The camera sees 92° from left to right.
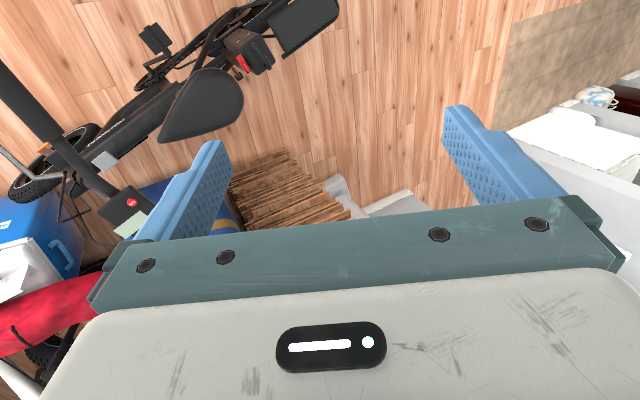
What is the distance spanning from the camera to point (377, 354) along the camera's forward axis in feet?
0.17

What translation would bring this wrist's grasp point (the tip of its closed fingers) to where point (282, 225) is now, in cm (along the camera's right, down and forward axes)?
(-15.9, 13.5, 111.1)

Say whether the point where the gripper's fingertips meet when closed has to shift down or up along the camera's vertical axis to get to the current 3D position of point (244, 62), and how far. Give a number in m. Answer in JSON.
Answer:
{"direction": "up", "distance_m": 0.348}

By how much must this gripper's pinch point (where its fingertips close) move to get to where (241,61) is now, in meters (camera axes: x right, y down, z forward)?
(-0.223, -0.352, 0.699)

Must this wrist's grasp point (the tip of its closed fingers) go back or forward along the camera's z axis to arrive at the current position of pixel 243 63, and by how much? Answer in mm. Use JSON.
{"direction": "forward", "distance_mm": 695}

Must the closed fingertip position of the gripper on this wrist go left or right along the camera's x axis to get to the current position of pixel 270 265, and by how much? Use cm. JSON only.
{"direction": "left", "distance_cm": 1.7}

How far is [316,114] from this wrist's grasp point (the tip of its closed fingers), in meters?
1.68

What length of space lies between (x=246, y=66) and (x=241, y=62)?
2.1cm

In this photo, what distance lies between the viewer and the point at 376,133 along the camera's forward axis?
2051 mm

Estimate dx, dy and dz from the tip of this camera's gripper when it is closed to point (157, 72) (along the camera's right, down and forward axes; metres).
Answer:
(-0.595, -0.432, 0.969)

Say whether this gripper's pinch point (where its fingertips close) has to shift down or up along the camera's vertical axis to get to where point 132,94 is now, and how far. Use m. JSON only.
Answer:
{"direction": "up", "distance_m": 0.418}

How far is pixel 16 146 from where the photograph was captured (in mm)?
1232

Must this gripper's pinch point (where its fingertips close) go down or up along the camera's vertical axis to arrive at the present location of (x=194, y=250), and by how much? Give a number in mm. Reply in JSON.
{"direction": "down", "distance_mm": 43}

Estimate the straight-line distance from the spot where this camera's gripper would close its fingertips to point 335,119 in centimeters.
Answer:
175.1

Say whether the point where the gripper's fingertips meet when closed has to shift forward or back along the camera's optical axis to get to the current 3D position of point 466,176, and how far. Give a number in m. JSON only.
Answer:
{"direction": "back", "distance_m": 0.029}

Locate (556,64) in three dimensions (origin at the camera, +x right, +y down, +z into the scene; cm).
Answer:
(195.3, -111.9, 257.4)

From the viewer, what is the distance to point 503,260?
6.2 cm

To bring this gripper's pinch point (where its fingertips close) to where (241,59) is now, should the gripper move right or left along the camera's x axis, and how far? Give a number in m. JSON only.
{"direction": "left", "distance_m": 0.222}

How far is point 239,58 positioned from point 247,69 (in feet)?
0.11

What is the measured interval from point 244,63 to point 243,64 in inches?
0.42
